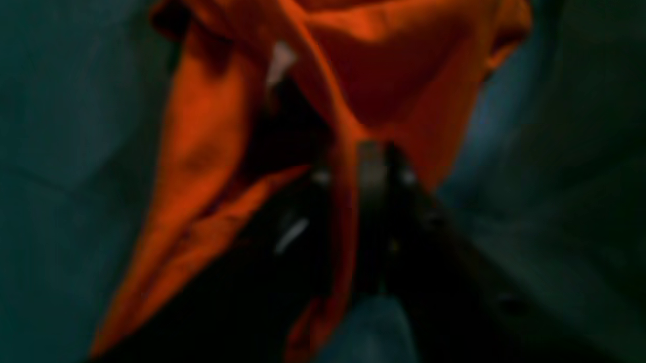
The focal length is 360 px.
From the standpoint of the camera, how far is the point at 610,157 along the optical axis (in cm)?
14.0

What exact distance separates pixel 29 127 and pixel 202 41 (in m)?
0.168

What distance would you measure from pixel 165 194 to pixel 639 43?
0.212 meters

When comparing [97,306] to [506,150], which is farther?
[97,306]

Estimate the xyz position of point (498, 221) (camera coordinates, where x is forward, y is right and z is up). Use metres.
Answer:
(0.145, 0.075, -0.017)

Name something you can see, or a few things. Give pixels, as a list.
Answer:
- t-shirt [392, 40]
- small white label [279, 63]

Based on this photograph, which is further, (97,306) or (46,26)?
(46,26)

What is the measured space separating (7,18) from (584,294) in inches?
16.07

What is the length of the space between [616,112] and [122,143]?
253 millimetres

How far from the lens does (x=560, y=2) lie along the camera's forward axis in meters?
0.168

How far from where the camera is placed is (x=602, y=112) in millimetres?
146

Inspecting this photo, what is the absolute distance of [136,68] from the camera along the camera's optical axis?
0.236m

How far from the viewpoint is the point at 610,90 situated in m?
0.148

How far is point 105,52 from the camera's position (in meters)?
0.249

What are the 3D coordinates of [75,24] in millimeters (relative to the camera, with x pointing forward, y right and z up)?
(267, -169, 108)

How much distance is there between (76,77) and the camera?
24.9 centimetres

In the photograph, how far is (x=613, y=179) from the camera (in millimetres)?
137

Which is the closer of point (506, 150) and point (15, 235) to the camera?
point (506, 150)
